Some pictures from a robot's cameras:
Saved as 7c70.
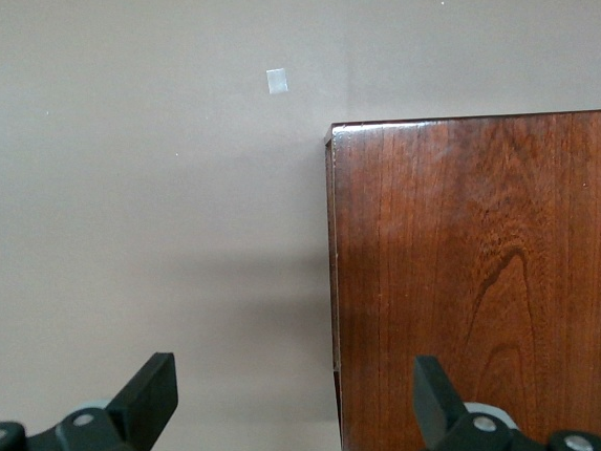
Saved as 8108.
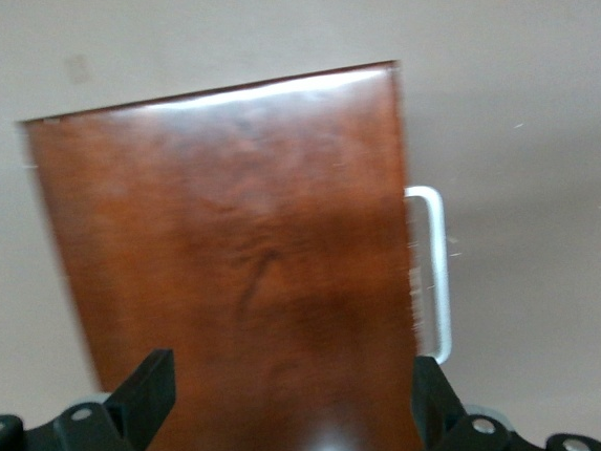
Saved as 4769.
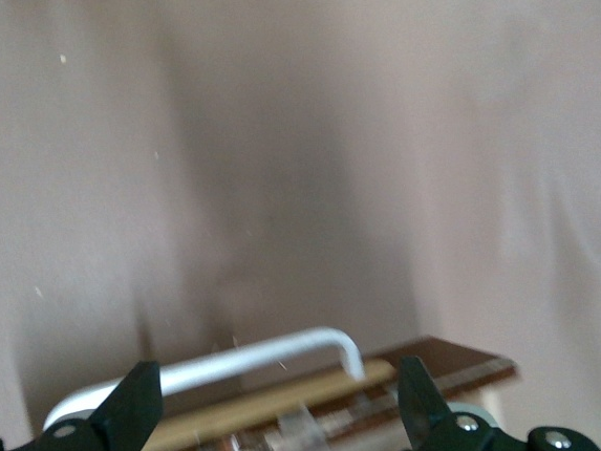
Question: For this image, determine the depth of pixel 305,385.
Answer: approx. 27.4 cm

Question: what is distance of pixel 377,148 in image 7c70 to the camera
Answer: approx. 34.1 cm

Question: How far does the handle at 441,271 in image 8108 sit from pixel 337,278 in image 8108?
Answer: approx. 25.8 cm

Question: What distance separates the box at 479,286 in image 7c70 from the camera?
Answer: approx. 35.9 cm

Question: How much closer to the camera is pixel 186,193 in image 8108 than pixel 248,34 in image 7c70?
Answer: 24.4 cm

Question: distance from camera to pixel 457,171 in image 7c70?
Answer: approx. 34.3 cm

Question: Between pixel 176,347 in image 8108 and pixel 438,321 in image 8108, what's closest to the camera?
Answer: pixel 176,347 in image 8108

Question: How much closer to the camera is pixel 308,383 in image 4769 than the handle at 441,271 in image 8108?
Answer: 22.7 cm

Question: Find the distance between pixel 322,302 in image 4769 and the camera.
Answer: approx. 38.7 cm

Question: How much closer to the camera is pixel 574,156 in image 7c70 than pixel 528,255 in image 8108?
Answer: 15.6 cm

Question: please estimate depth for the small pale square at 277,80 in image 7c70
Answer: approx. 53.3 cm

